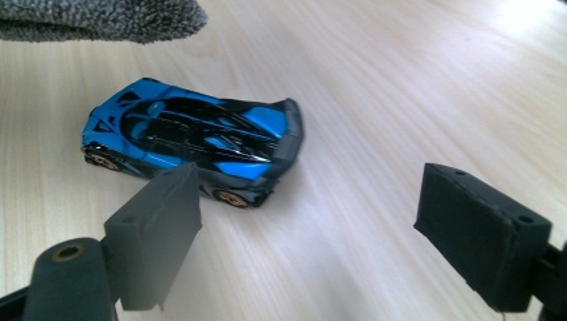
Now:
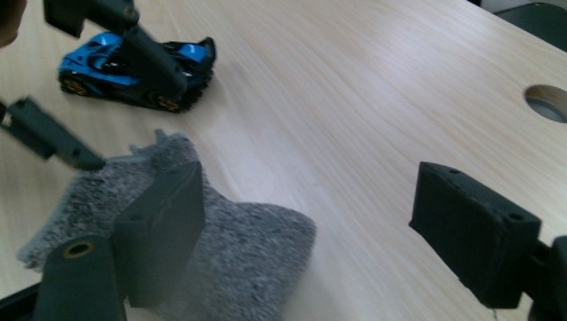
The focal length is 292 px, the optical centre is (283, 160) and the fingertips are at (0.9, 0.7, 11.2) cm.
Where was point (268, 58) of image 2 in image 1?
[362, 121]
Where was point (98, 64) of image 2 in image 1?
[135, 133]
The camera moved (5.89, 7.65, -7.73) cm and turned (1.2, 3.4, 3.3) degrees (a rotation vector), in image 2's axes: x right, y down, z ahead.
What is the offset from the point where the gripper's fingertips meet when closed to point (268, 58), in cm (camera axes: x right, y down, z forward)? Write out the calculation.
Same point in image 1: (362, 121)
Lens distortion: small
With the camera's turn undone = (362, 121) rotated by (-1.2, -3.4, -3.3) degrees = (341, 124)
Disparity in x = 341 − 268 = 73 px
Pixels from centre = 341 − 283 = 58 px
Depth = (focal length × move right − pixels from centre × move ahead) ÷ disparity = (292 × 5.89 − 58 × (-7.73)) ÷ 73 = (1719.88 − (-448.34)) ÷ 73 = 2168.22 ÷ 73 = 29.7 cm
Right of the camera = (x − centre x) × depth ÷ focal length = (268 − 283) × 29.7 ÷ 292 = -1.5 cm
Down from the camera = (y − centre y) × depth ÷ focal length = (58 − 160) × 29.7 ÷ 292 = -10.4 cm
From the fingertips = (right, down, depth) − fingertips = (-1.5, -10.4, 29.7) − (0.9, 0.7, 11.2) = (-2.4, -11.1, 18.5) cm
Is that point where the fingertips would close? no
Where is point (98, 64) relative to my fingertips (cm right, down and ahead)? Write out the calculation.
Same point in image 1: (135, 133)
Lens distortion: small
With the camera's turn undone = (135, 133) rotated by (-1.2, -3.4, -3.3) degrees = (112, 148)
Disparity in y = 148 − 64 = 84 px
Pixels from centre = 148 − 160 = -12 px
Depth = (focal length × move down − pixels from centre × move ahead) ÷ disparity = (292 × 7.65 − (-12) × (-7.73)) ÷ 84 = (2233.8 − 92.76) ÷ 84 = 2141.04 ÷ 84 = 25.5 cm
Right of the camera = (x − centre x) × depth ÷ focal length = (98 − 283) × 25.5 ÷ 292 = -16.2 cm
Down from the camera = (y − centre y) × depth ÷ focal length = (64 − 160) × 25.5 ÷ 292 = -8.4 cm
From the fingertips = (right, down, depth) − fingertips = (-16.2, -8.4, 25.5) − (0.9, 0.7, 11.2) = (-17.1, -9.1, 14.3) cm
Is that point where the fingertips would close? no
